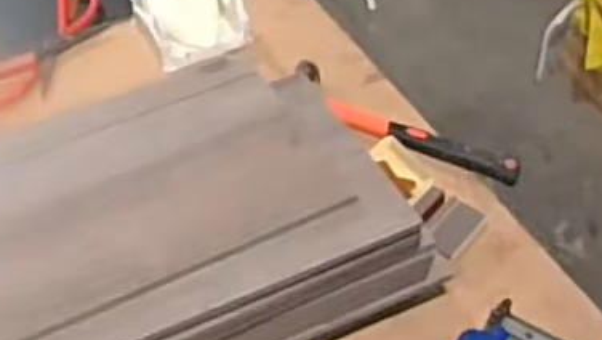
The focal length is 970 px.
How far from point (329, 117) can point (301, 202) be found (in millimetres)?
114

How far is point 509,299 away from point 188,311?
0.315 m

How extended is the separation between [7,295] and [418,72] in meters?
1.781

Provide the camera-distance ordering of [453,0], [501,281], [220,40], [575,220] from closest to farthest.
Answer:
[501,281]
[220,40]
[575,220]
[453,0]

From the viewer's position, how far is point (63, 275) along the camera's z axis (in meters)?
0.684

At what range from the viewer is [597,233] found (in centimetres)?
204.8

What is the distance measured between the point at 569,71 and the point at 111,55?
137.5 cm

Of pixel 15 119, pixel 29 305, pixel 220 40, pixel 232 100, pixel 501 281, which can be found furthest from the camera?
pixel 220 40

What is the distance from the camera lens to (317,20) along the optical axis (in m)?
1.126

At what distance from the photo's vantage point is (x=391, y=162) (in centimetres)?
97.8

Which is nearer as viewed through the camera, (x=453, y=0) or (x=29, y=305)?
(x=29, y=305)

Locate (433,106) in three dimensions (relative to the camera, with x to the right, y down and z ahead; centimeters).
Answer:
(30.4, -14.7, 225.8)

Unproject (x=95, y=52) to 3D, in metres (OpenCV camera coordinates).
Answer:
(-0.231, -0.132, 1.081)

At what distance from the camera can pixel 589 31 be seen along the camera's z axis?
2083mm

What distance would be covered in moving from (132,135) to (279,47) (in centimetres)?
37.9

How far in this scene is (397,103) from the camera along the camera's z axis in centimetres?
103.3

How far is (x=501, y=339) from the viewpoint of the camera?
2.676 ft

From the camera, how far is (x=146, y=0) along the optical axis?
1114 mm

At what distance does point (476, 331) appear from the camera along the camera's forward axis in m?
0.823

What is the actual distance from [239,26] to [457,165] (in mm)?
308

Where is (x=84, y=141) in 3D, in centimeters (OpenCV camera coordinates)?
(-17.0, -2.2, 75.5)

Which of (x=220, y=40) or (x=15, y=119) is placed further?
(x=220, y=40)
